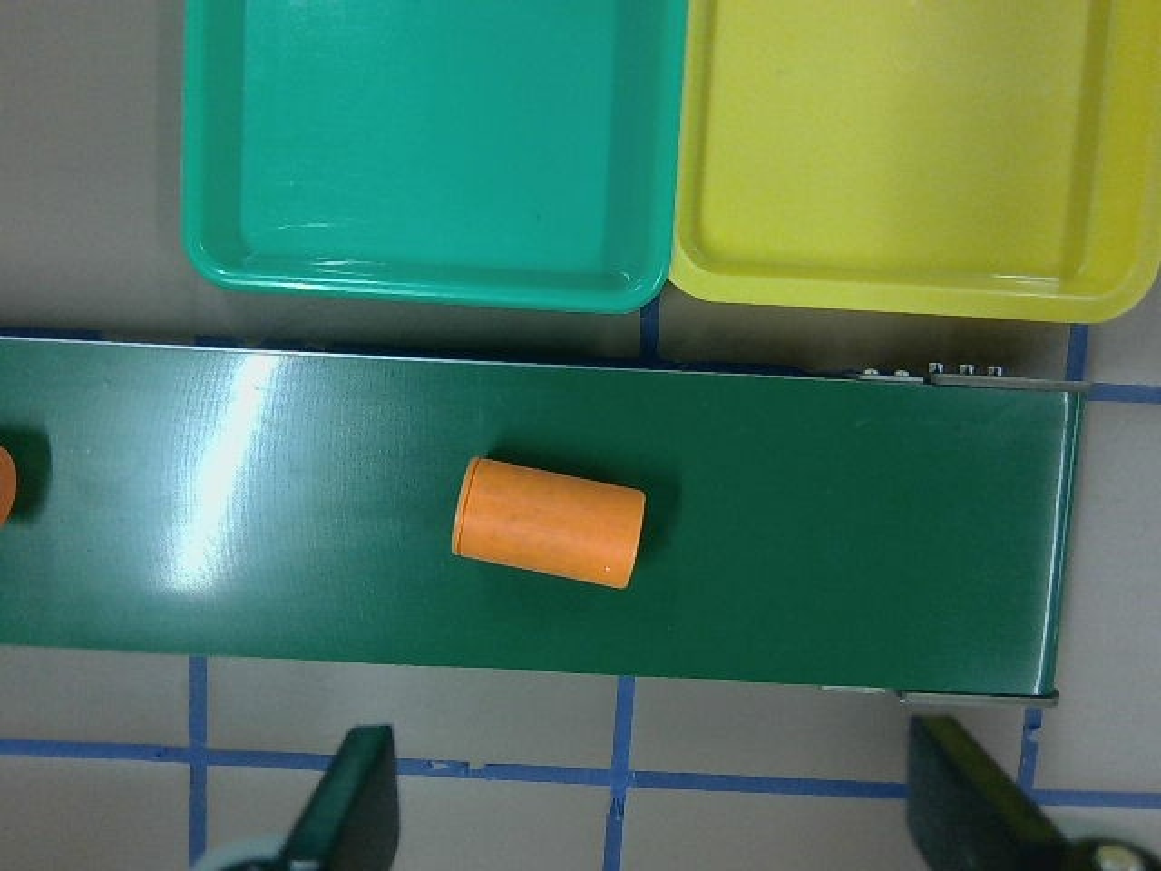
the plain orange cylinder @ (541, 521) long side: 3 inches
